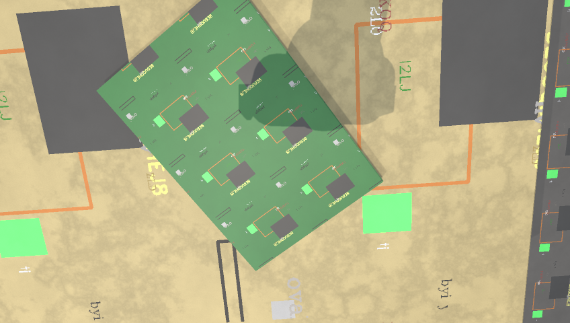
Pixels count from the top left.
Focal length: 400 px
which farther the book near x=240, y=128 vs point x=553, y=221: Point x=553, y=221
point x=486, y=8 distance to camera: 34.0 centimetres
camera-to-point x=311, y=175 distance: 36.8 centimetres
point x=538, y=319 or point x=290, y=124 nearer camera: Point x=290, y=124
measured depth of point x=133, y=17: 34.2 centimetres
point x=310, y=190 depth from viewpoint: 37.2 centimetres
